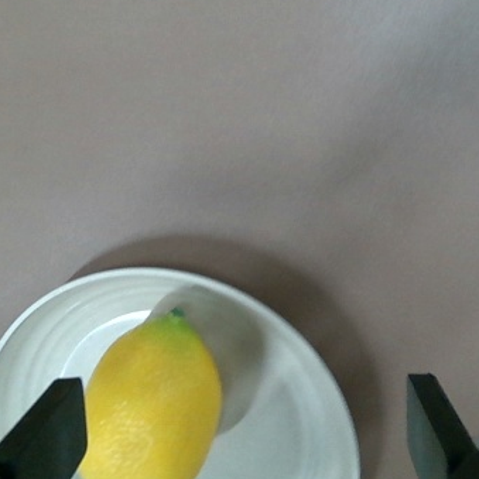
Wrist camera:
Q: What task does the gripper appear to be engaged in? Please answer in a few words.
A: Picking or placing a lemon
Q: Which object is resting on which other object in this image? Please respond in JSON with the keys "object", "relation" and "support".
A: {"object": "yellow lemon", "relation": "on", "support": "white plate"}
Q: In 3D, how far are the fingertips from the lemon at (x=156, y=416) in cm? Tell me briefly.
A: Looks like 8.2 cm.
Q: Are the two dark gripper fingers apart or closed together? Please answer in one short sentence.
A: The two gripper fingers are apart.
